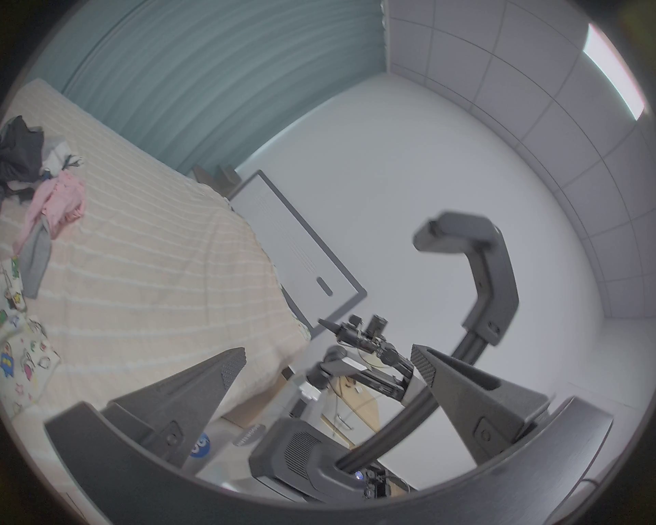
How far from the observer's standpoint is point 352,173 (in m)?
1.310

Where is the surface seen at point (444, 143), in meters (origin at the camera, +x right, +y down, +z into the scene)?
(1.023, -1.041, 1.180)

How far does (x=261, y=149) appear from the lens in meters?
1.596

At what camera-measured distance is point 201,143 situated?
46.91 inches

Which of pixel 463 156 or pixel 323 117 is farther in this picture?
pixel 323 117

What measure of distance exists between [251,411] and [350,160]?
1.696m

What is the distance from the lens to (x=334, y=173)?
134.6 centimetres

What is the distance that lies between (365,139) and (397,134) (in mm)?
288

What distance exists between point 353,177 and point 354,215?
33.8 centimetres

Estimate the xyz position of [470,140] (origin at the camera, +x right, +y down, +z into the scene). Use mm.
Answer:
(1315, -1114, 1127)

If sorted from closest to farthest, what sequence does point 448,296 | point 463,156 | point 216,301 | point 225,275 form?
1. point 216,301
2. point 225,275
3. point 448,296
4. point 463,156

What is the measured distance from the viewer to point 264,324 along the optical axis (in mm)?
749

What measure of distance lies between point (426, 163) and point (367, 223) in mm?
731

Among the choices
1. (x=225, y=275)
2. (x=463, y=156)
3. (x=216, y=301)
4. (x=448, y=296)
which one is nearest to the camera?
(x=216, y=301)

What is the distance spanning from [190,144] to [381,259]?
182.4cm

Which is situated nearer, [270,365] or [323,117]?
[270,365]

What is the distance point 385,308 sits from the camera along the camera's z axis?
1079 millimetres

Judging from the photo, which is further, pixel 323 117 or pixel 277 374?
pixel 323 117

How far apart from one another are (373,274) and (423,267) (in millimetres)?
334

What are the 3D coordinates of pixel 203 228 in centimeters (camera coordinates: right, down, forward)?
(-67.5, -18.6, 83.6)

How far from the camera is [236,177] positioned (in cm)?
154.3

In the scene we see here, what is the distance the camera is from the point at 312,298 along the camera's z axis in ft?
3.865

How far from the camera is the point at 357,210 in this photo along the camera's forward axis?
4.072ft
